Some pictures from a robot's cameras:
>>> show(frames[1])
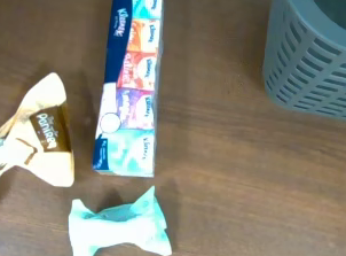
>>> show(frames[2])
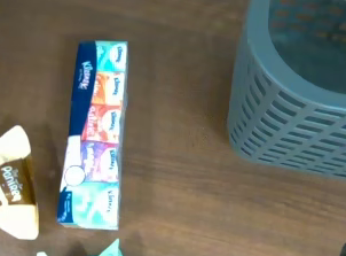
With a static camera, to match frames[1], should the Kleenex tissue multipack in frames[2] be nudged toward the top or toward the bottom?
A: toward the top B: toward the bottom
A

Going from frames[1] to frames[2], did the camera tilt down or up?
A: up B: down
A

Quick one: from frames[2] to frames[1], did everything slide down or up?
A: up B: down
A

